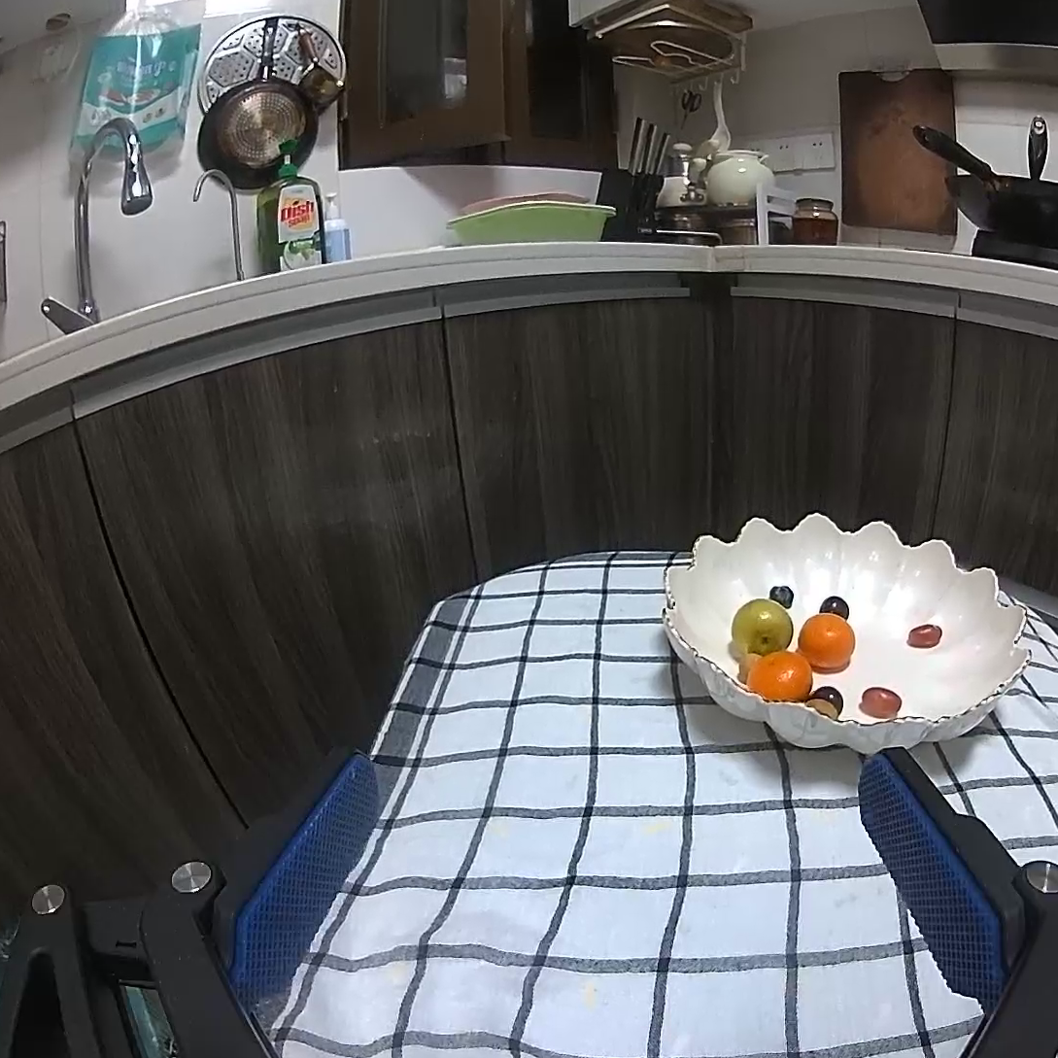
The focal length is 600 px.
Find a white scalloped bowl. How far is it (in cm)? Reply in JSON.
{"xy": [897, 586], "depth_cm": 50.2}
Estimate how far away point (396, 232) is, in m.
0.963
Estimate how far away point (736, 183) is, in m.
1.064
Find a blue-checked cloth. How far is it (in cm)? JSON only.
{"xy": [622, 937], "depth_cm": 26.4}
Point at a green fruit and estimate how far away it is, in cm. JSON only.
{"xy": [762, 626], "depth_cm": 43.8}
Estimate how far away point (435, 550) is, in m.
0.677
